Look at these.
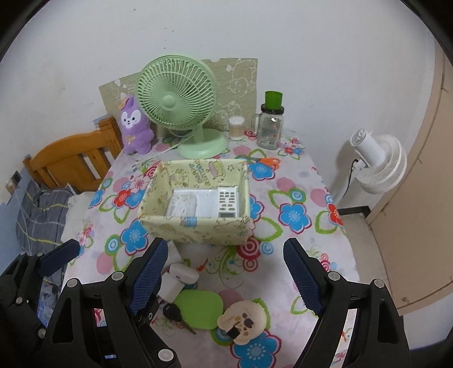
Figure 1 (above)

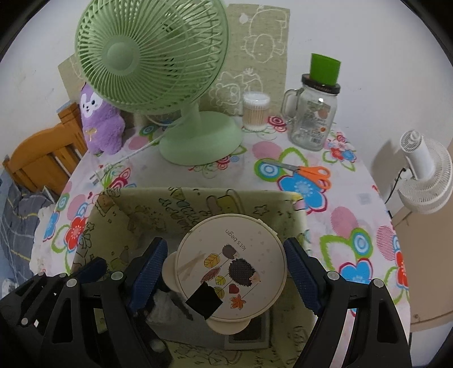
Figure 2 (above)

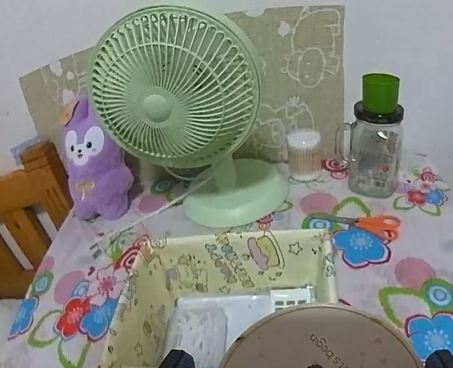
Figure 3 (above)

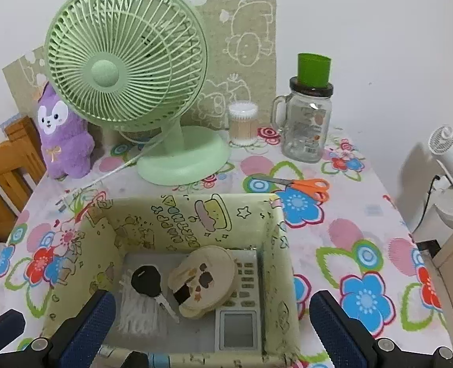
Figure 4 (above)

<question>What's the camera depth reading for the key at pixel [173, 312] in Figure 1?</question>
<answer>24.1 cm</answer>
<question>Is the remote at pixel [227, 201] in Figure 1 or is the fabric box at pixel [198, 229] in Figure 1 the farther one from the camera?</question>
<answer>The remote</answer>
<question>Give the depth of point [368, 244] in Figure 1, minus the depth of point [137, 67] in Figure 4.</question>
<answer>75.8 cm</answer>
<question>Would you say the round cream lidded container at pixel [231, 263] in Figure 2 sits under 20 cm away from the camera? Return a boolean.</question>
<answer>True</answer>
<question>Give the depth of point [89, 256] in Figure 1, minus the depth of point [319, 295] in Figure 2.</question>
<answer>26.1 cm</answer>
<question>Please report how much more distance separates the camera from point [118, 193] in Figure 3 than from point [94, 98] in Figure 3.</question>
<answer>17.9 cm</answer>
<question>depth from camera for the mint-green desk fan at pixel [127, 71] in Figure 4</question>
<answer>23.2 cm</answer>
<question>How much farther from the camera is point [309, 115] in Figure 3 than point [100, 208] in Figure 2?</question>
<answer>46.0 cm</answer>
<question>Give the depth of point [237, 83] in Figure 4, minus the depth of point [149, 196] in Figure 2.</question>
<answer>32.4 cm</answer>
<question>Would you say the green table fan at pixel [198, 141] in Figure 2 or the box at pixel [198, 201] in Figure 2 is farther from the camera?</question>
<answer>The green table fan</answer>
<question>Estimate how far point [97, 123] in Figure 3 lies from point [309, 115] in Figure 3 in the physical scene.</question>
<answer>36.9 cm</answer>
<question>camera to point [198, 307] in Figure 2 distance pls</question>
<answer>9.1 cm</answer>
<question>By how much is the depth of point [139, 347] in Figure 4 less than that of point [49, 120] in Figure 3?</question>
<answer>44.2 cm</answer>
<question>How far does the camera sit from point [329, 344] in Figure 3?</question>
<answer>10.1 cm</answer>
